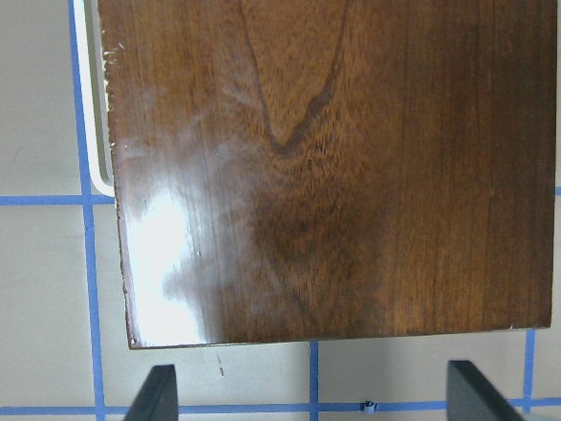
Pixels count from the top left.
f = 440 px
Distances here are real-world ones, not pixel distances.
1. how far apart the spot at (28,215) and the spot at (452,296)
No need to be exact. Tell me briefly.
Somewhere around 43 centimetres.
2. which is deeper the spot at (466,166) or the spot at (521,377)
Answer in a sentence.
The spot at (521,377) sits farther back.
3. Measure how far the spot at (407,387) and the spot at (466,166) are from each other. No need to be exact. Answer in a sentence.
They're about 33 centimetres apart.
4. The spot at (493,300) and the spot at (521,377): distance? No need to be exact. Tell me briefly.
Roughly 30 centimetres in a straight line.
